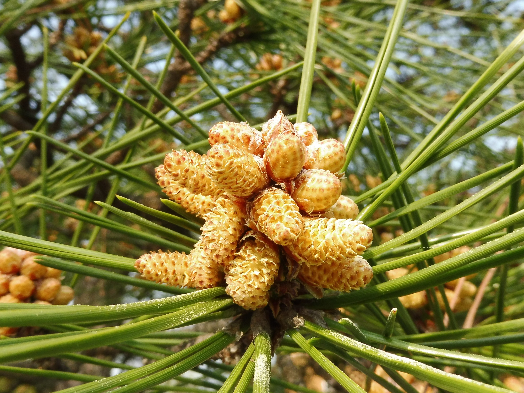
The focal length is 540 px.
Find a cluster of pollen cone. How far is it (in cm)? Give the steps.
Location: (263, 214)
Edges: (162, 188), (370, 230)
Size in pixels = √((370 − 162)² + (230 − 188)²) = 212 px
Physical size ≈ 3.5 cm
Distance from the camera = focal length × physical size ÷ size in pixels = 540 × 3.5 ÷ 212 = 8.9 cm
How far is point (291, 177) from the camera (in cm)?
9.0
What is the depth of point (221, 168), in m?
0.08
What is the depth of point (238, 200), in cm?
9.1
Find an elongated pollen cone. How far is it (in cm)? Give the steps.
Location: (330, 241)
Edges: (285, 249), (372, 232)
Size in pixels = √((372 − 285)² + (249 − 232)²) = 89 px
Physical size ≈ 1.3 cm
Distance from the camera = focal length × physical size ÷ size in pixels = 540 × 1.3 ÷ 89 = 7.9 cm
